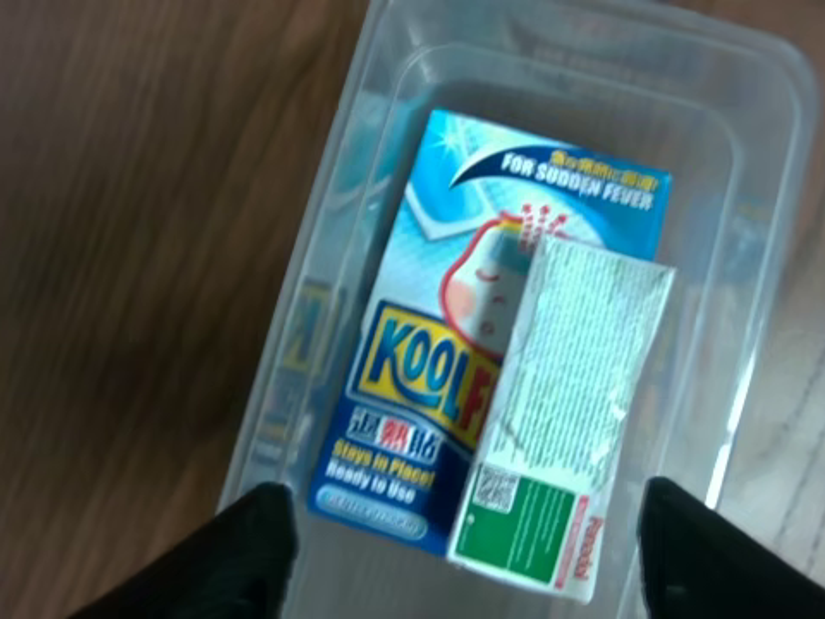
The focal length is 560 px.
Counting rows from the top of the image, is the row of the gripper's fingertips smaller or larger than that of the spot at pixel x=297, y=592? smaller
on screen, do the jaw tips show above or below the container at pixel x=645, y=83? below
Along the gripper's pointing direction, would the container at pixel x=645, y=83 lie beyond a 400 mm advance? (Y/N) N
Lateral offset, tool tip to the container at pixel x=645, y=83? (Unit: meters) right: 0.090 m
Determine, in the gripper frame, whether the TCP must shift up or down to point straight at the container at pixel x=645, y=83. up
